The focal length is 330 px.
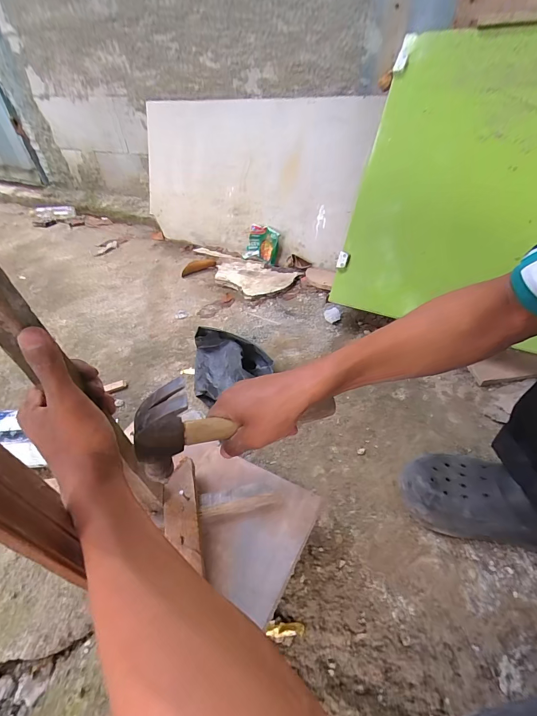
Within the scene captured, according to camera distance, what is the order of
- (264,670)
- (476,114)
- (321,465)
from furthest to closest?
(476,114) → (321,465) → (264,670)

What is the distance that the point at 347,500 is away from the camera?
0.55 metres

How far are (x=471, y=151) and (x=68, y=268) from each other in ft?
4.21

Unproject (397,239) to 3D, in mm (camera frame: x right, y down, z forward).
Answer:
(293, -269, 760)

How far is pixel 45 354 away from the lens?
0.25m

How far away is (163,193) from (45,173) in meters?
0.85

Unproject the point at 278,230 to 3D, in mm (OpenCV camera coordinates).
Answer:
(34, -428, 1126)

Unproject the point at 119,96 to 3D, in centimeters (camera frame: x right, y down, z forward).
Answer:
(-52.9, -92.9, 119.3)

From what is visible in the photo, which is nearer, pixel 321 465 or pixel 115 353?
pixel 321 465

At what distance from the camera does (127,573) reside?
185mm

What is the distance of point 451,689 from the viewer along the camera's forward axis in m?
0.39

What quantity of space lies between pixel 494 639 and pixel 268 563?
12.01 inches

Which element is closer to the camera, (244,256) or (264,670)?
(264,670)

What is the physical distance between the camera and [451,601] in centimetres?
45.0

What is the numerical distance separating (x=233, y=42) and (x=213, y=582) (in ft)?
4.19

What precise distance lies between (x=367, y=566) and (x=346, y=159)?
110.9cm

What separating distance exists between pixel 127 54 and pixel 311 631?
152.1cm

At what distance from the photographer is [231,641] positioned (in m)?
0.16

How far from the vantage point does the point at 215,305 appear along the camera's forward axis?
1.00 m

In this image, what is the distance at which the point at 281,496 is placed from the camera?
43.9cm

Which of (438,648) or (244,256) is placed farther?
(244,256)

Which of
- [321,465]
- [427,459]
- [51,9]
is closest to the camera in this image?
[427,459]

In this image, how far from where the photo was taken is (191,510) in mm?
421
